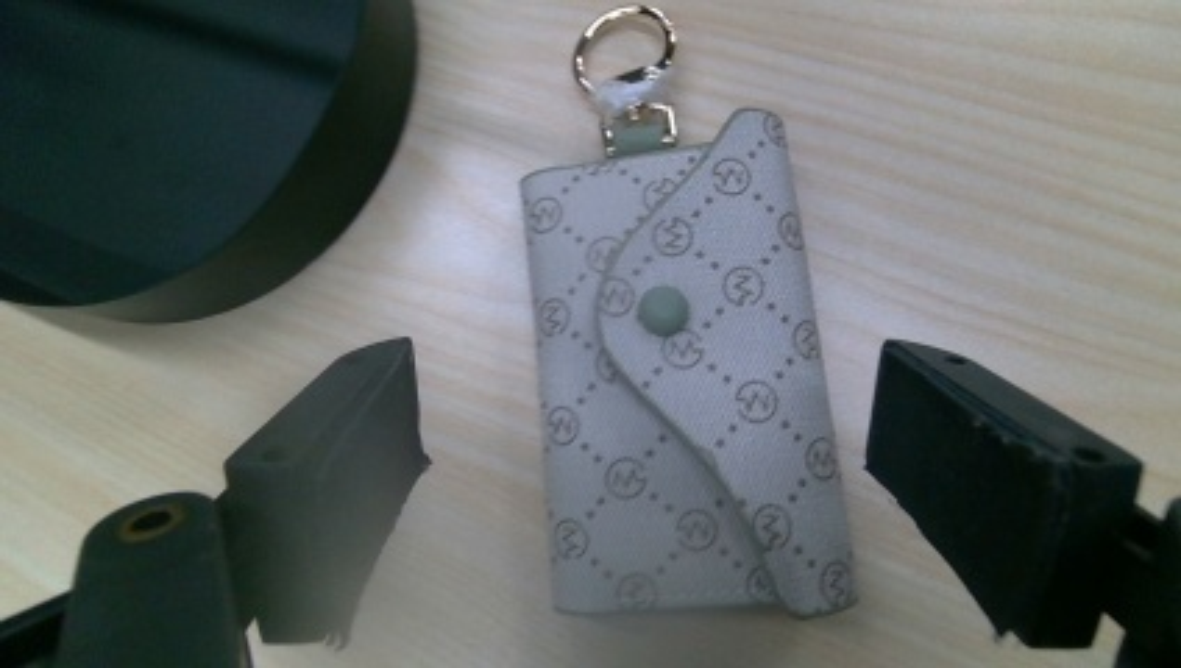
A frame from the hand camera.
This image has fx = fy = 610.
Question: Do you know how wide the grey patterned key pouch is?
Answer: 2.4 in

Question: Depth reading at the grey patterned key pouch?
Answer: 5.0 in

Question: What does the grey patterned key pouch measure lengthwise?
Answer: 3.9 in

